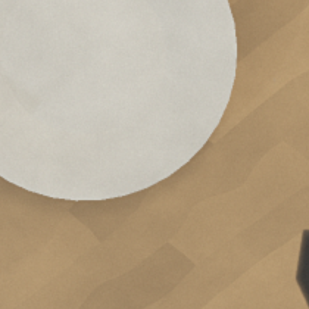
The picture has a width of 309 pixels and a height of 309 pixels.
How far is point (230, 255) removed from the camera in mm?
432

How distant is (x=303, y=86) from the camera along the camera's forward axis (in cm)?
38.6

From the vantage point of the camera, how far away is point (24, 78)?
0.367 meters

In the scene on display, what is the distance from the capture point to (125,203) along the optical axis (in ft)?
1.346

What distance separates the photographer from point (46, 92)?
37.1 centimetres

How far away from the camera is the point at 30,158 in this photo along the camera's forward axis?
1.237ft
